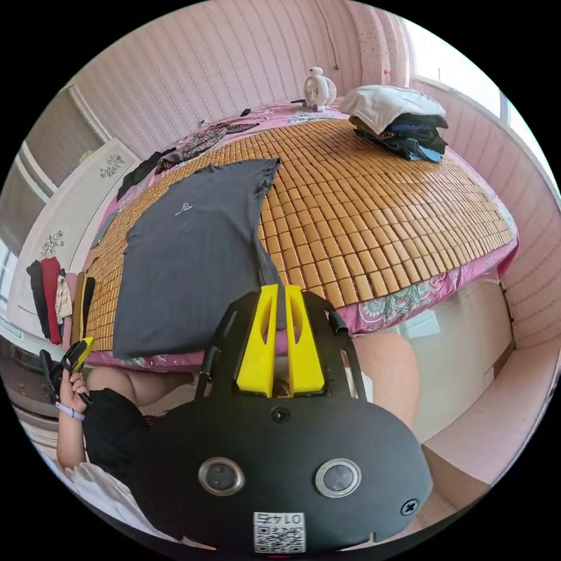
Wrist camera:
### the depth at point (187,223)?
The camera sees point (187,223) at a depth of 29.7 centimetres.

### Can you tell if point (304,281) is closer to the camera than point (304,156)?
Yes

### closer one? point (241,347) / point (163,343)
Between point (241,347) and point (163,343), the one that comes first in depth is point (241,347).

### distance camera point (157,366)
The distance from the camera to point (157,366) is 23.0 centimetres.

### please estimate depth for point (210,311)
Point (210,311) has a depth from the camera of 21.1 centimetres.

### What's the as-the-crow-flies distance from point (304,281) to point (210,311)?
In the real scene, point (304,281) and point (210,311) are separated by 13.2 centimetres, point to point.

